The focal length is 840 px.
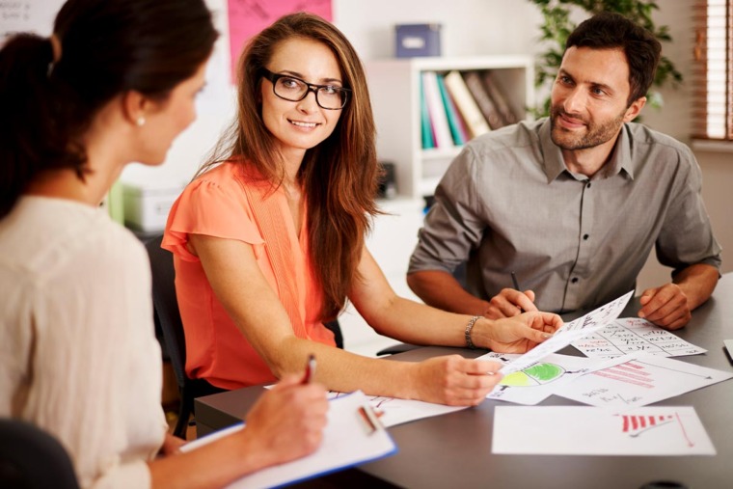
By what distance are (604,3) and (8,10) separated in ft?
8.63

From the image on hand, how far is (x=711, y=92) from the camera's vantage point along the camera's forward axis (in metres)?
4.08

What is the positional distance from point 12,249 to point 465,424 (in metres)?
0.73

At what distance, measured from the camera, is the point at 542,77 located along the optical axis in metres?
4.28

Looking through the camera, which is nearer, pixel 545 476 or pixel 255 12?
pixel 545 476

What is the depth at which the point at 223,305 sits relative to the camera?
1.70 metres

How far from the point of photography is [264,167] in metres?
1.88

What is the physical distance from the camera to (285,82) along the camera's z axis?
190 centimetres

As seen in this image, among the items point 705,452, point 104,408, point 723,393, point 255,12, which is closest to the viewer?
point 104,408

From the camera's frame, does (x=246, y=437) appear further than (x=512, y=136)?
No

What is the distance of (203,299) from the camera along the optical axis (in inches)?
73.9

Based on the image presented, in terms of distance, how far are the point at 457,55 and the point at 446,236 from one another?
2.37 metres

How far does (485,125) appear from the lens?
4.37 m

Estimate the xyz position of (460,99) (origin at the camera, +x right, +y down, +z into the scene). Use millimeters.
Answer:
(481, -740, 4309)

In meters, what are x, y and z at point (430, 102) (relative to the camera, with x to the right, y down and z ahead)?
(0.32, -0.71, 4.21)

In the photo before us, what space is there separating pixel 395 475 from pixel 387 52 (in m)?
3.42

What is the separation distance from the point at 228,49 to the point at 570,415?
2967 millimetres

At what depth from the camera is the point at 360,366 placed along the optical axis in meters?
1.52

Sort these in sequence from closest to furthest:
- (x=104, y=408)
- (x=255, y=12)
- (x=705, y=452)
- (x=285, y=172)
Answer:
1. (x=104, y=408)
2. (x=705, y=452)
3. (x=285, y=172)
4. (x=255, y=12)

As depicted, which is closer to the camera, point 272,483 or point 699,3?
point 272,483

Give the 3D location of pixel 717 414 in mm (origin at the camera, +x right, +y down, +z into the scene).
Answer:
(580, 281, 1393)

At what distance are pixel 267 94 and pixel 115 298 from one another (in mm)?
977

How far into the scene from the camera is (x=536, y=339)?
1699 millimetres
